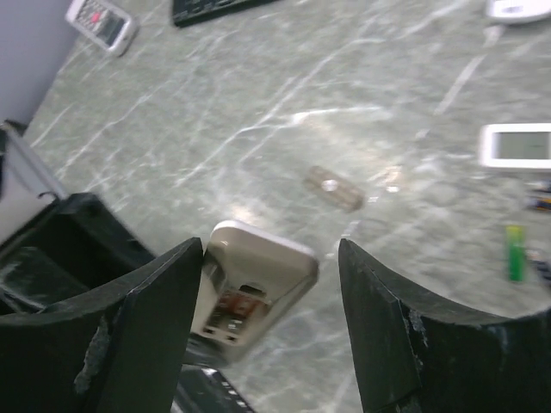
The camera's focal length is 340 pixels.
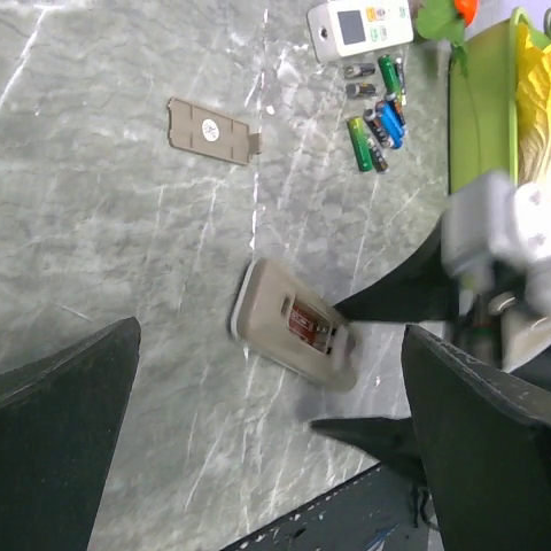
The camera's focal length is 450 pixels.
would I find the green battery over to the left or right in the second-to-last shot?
right

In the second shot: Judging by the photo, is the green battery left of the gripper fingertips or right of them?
right

